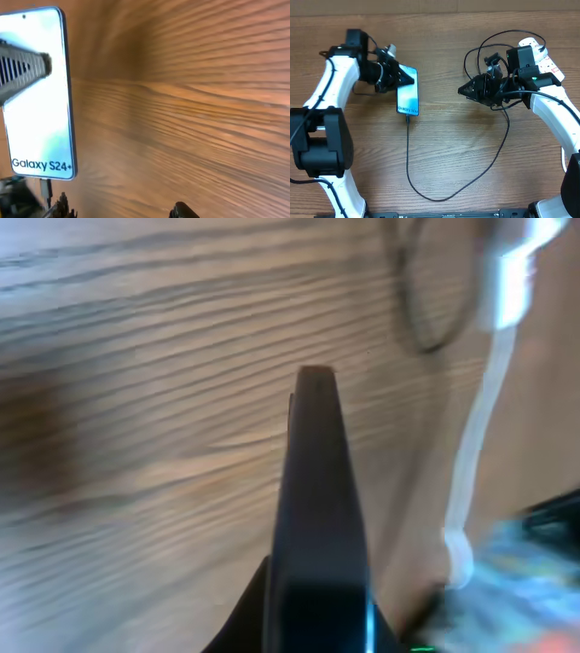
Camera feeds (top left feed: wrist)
Determine if the phone near (38, 105) is positioned left of the end effector. Yes or no?
Answer:
yes
Looking at this photo, what's the depth of the phone near (38, 105)? Report lengths in mm. Just the number.
Answer:
216
